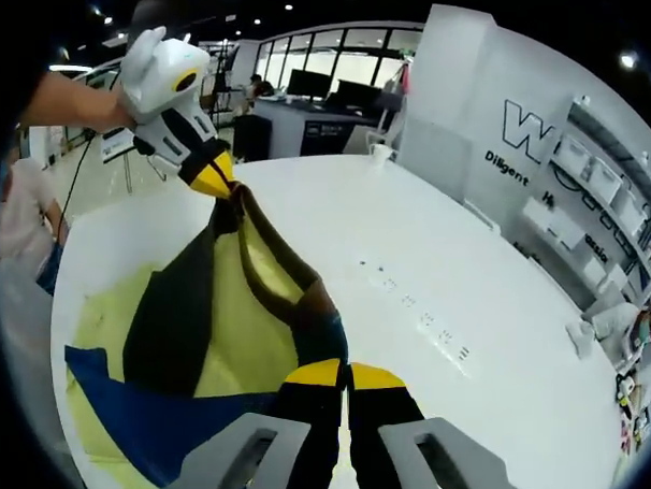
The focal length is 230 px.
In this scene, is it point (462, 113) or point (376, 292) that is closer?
point (376, 292)

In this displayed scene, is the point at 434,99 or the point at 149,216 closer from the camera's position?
the point at 149,216

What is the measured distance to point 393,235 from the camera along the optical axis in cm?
47.0

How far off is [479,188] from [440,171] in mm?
1392

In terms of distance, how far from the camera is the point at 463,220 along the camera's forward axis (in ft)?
2.09

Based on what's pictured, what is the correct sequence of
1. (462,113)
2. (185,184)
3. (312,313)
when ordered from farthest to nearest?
(462,113) → (185,184) → (312,313)

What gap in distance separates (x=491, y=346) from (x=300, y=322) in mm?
356

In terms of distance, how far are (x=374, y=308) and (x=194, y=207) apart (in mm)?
397

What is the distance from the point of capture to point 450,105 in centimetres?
172.4

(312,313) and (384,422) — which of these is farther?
(312,313)

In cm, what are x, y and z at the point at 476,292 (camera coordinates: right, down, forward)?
(30.6, 9.5, 38.2)

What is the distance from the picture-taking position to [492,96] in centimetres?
144.9

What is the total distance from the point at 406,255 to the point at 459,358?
0.22m

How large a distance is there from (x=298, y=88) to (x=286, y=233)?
2635 mm

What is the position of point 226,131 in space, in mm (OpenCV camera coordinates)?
(-1750, -1977, 3353)

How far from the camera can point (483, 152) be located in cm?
176.2

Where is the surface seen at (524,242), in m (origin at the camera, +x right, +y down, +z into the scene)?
(1.962, -0.056, 1.614)

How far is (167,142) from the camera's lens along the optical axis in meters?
0.16

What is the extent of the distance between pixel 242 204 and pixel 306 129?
201.9 centimetres

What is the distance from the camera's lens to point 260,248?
0.546 feet

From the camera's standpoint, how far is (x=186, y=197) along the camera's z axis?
441 mm

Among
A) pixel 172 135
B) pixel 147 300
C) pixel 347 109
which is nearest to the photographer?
pixel 172 135

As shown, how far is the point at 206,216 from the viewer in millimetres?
402
